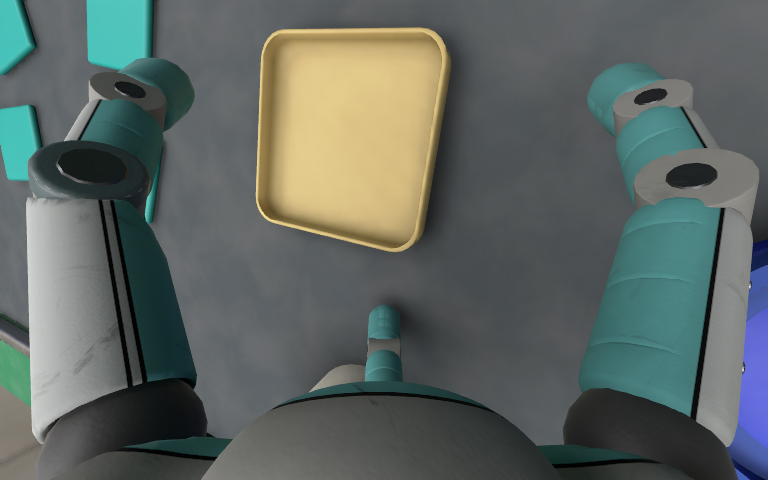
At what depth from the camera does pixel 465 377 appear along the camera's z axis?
22.5 cm

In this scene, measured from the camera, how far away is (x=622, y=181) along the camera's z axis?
0.563 feet

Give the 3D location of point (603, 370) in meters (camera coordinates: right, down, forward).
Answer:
(0.040, 0.024, 0.060)

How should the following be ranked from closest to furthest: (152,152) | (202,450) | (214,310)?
(202,450) → (152,152) → (214,310)

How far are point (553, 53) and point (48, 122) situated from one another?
0.506 metres

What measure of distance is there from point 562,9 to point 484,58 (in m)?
0.042

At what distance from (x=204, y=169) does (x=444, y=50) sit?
0.732 feet

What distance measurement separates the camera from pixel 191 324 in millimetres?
331

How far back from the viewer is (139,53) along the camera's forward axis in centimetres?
28.2

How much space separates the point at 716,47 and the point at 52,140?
572 mm

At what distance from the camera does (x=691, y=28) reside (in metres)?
0.151

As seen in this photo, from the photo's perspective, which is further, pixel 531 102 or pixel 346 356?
pixel 346 356

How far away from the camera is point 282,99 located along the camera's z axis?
0.240 metres

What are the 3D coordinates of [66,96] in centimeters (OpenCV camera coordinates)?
(-33.6, -15.2, 34.6)

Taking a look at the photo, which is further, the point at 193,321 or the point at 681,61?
the point at 193,321

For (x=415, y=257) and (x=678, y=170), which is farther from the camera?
(x=415, y=257)

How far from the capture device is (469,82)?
0.192m

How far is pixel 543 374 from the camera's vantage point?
205mm

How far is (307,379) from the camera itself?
0.283 m

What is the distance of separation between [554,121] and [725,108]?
0.070m

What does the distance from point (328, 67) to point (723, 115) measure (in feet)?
0.707

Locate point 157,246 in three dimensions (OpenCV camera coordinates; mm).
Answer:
(-54, 2, 77)

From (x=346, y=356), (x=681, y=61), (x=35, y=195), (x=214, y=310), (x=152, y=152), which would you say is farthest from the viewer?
(x=214, y=310)
